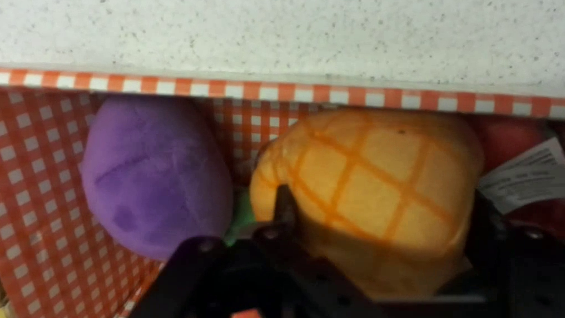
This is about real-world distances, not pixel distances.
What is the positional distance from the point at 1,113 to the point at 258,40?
11.9 cm

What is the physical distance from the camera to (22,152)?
178 millimetres

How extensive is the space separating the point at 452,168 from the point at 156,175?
0.392 ft

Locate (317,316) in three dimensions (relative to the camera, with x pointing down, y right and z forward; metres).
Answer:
(0.033, 0.007, 0.085)

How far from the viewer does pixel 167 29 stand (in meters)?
0.218

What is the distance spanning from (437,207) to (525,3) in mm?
124

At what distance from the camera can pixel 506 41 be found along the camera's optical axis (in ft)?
0.662

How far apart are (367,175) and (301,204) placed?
0.089ft

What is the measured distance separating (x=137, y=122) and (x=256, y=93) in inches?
3.22

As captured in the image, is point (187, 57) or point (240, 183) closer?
point (187, 57)

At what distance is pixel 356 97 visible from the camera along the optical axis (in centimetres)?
12.1

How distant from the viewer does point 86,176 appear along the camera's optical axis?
188mm

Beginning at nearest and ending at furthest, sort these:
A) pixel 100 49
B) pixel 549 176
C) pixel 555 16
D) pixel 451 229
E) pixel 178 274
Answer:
1. pixel 178 274
2. pixel 451 229
3. pixel 549 176
4. pixel 555 16
5. pixel 100 49

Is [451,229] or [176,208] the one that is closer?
[451,229]

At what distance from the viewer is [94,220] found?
0.726 ft

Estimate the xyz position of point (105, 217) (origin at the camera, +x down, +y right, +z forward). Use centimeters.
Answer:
(2.6, -7.9, 18.5)

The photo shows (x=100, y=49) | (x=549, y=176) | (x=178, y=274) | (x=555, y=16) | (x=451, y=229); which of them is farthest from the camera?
(x=100, y=49)

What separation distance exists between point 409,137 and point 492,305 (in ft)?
0.228

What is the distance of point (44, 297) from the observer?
19.8 cm

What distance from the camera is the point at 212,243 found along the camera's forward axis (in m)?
0.116

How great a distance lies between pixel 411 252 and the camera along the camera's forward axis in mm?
140

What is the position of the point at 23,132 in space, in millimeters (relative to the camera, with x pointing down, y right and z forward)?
(-11, -110, 176)
